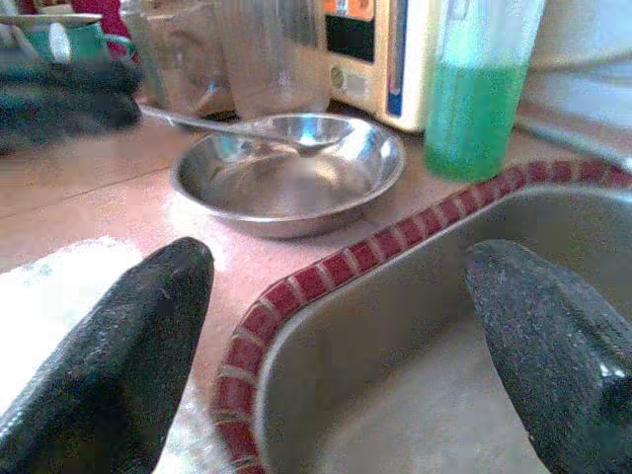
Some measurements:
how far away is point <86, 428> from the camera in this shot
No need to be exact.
5 centimeters.

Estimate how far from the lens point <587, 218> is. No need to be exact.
30 centimeters.

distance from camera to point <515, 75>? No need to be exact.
25 centimeters.

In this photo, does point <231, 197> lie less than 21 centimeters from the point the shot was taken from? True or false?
False.

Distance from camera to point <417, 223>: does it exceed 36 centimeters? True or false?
False.

